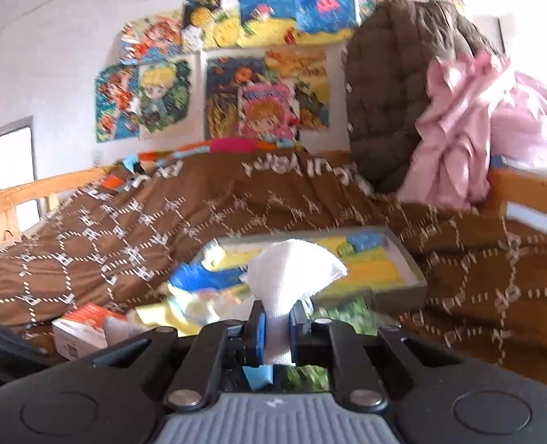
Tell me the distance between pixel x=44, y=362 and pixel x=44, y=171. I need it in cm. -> 168.1 cm.
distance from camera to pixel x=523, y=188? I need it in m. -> 0.388 m.
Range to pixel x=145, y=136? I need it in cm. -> 128.4 cm.
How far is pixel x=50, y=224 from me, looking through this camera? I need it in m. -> 0.637 m.
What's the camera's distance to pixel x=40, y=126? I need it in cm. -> 127.9 cm.
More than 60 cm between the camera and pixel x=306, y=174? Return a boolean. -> True
